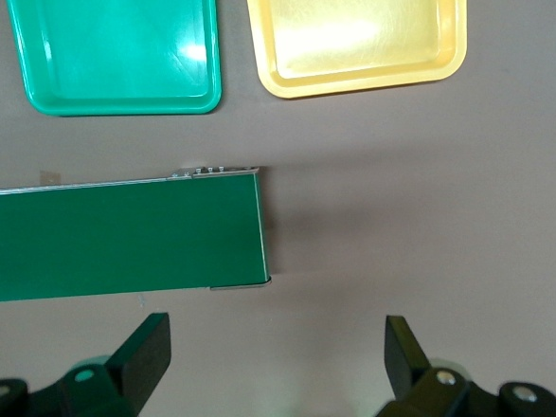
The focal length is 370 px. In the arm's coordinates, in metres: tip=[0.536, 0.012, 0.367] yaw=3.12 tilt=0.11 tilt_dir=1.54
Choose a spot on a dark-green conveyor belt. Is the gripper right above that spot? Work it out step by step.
Dark-green conveyor belt: at (123, 237)
Going straight down, the gripper lands at: (295, 175)
Offset right in the image ≈ -0.223 m
Offset up in the image ≈ -0.067 m
Image right, in the arm's axes = (cos(yaw), sin(yaw)) = (cos(3.12), sin(3.12)) = (-1.000, 0.022)
Image up, in the arm's axes = (-sin(yaw), cos(yaw)) = (-0.022, -1.000)
Move = offset right × image right + offset up × image up = -0.223 × (-1.000, 0.022) + (-0.067) × (-0.022, -1.000) = (0.224, 0.062) m
Goal = tip + move = (0.536, 0.012) + (0.224, 0.062) = (0.760, 0.074) m
Length of the move = √(0.224² + 0.062²) = 0.232 m
Lined up (within 0.02 m)? 0.232 ≥ 0.02, so no
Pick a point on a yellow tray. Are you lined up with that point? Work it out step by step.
Yellow tray: at (356, 18)
Going straight down, the gripper lands at: (295, 175)
Offset right in the image ≈ 0.084 m
Offset up in the image ≈ 0.206 m
Image right, in the arm's axes = (cos(yaw), sin(yaw)) = (cos(3.12), sin(3.12)) = (-1.000, 0.022)
Image up, in the arm's axes = (-sin(yaw), cos(yaw)) = (-0.022, -1.000)
Move = offset right × image right + offset up × image up = 0.084 × (-1.000, 0.022) + 0.206 × (-0.022, -1.000) = (-0.089, -0.204) m
Goal = tip + move = (0.536, 0.012) + (-0.089, -0.204) = (0.447, -0.192) m
Length of the move = √((-0.089)² + (-0.204)²) = 0.223 m
Lined up (within 0.02 m)? 0.223 ≥ 0.02, so no
